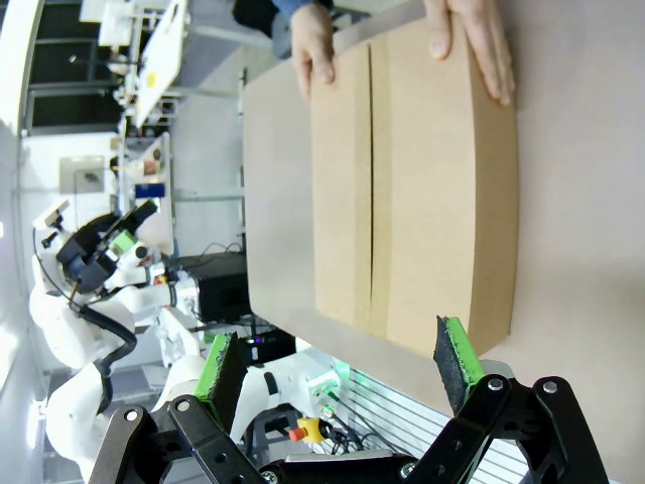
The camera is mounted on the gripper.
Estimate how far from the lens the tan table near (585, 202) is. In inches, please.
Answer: 11.8
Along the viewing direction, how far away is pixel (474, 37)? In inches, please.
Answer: 11.0
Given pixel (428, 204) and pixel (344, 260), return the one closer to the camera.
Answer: pixel (428, 204)
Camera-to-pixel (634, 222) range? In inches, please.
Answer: 10.2
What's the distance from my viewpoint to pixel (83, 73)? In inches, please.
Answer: 148.4
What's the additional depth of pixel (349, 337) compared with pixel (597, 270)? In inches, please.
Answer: 13.3
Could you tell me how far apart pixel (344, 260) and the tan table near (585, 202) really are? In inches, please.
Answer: 11.4
